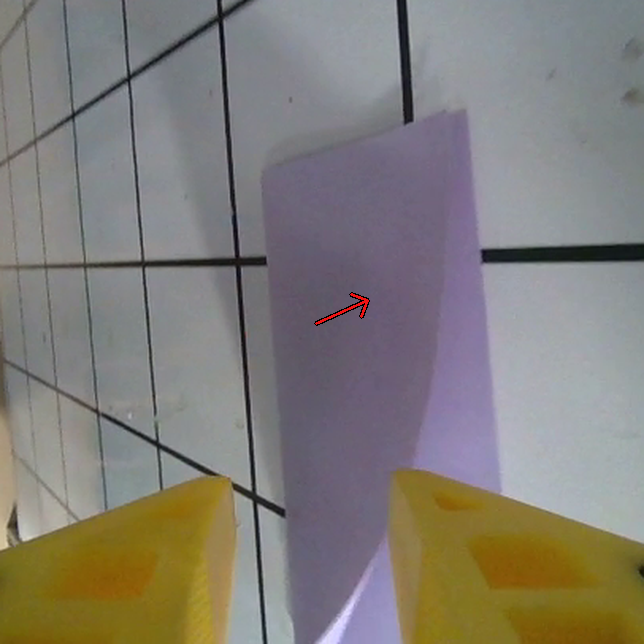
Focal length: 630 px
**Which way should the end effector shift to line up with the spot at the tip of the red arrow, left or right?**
right

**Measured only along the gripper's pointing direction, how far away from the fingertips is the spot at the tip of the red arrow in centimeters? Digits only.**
10.6

